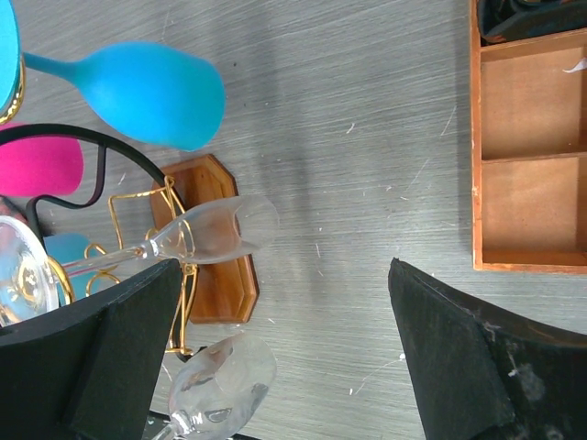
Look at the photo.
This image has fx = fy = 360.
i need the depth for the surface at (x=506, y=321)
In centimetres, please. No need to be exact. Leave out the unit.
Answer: 8
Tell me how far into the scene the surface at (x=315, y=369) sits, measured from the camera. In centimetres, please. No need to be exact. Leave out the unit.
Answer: 43
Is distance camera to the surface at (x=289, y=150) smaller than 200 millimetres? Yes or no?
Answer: No.
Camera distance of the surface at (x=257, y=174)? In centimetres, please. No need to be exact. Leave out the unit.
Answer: 42
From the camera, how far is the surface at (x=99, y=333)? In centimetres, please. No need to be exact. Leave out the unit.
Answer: 9
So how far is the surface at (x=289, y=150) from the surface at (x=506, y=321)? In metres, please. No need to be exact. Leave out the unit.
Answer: 0.34
